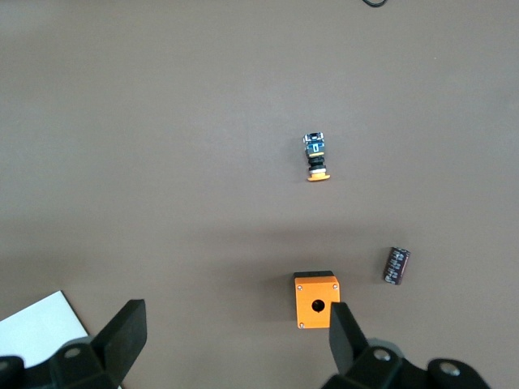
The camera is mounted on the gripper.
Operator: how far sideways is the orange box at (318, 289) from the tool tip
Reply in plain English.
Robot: Measured sideways from the fingers, the position of the orange box at (318, 289) is 10.8 centimetres to the right.
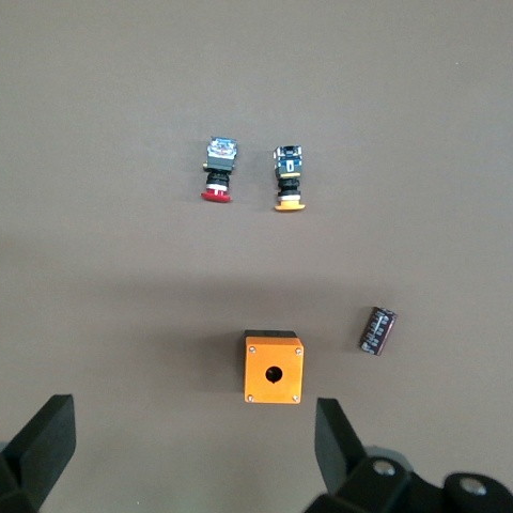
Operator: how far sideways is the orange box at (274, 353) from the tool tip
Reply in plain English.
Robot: Measured sideways from the fingers, the position of the orange box at (274, 353) is 7.5 centimetres to the right.
